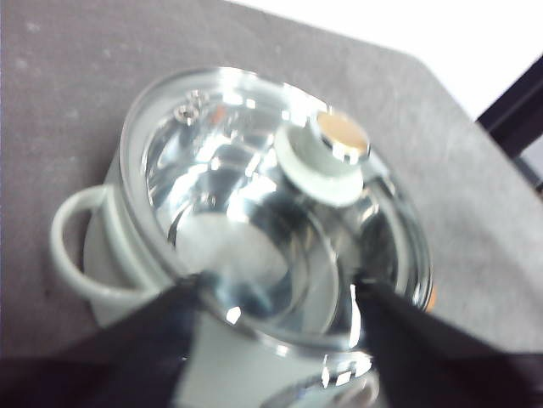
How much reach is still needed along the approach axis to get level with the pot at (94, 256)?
Something like 10.9 cm.
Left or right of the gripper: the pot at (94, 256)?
Easy: left.
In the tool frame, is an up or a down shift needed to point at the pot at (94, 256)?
You'd move down.
